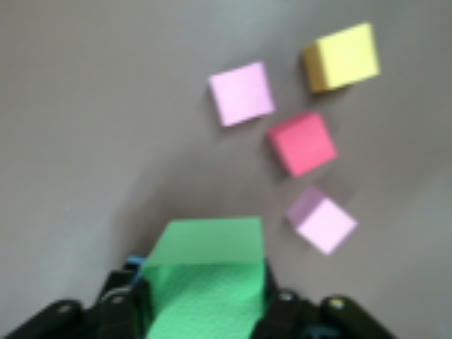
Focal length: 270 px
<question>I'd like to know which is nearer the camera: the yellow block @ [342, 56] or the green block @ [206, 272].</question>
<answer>In the depth comparison of the yellow block @ [342, 56] and the green block @ [206, 272], the closer one is the green block.</answer>
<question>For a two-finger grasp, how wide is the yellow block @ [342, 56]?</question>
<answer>The span of the yellow block @ [342, 56] from edge to edge is 6.3 cm.</answer>
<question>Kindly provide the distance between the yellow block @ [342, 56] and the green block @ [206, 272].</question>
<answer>The vector from the yellow block @ [342, 56] to the green block @ [206, 272] has a length of 30.5 cm.</answer>
